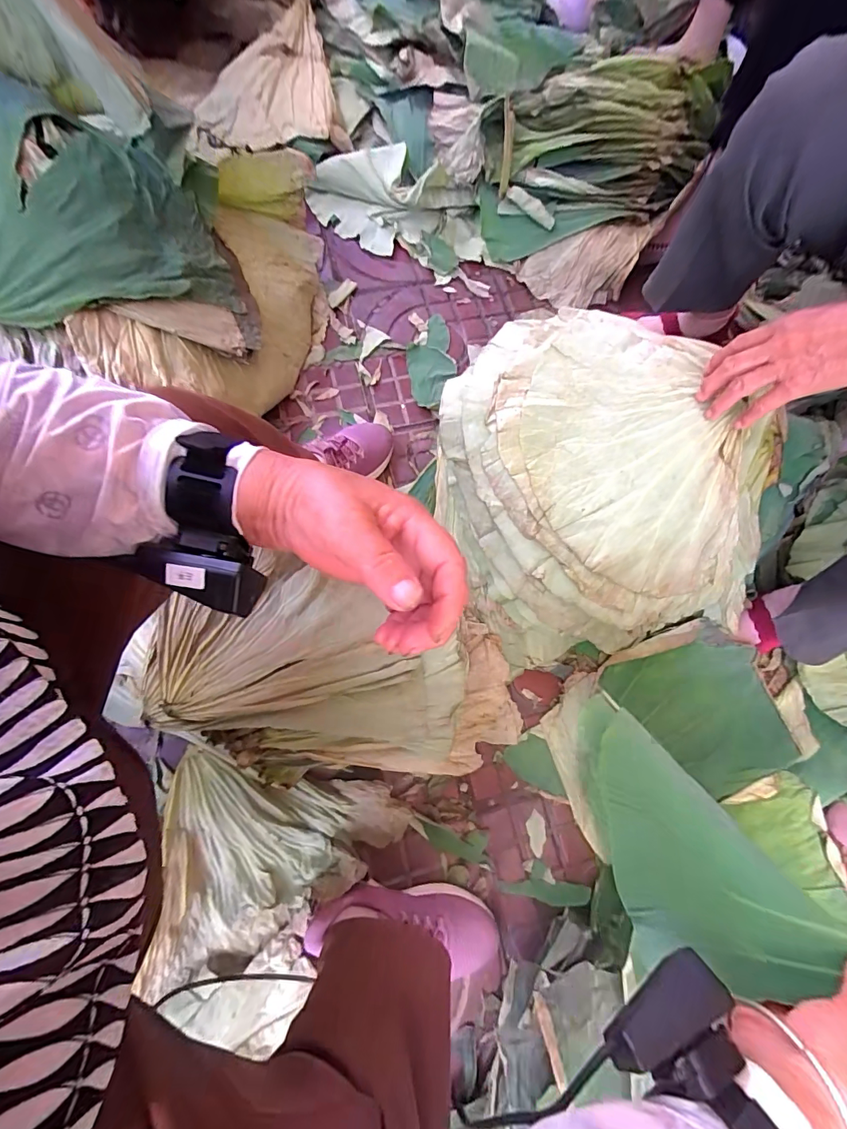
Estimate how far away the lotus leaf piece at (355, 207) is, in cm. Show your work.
Edges: (384, 145), (384, 257)
True span ≈ 22.3 cm
Span in pixels = 257 - 145 = 112 px
Focal length ≈ 450 px
Depth = focal length · true span / span in pixels = 450 · 22.3 / 112 = 89.6 cm
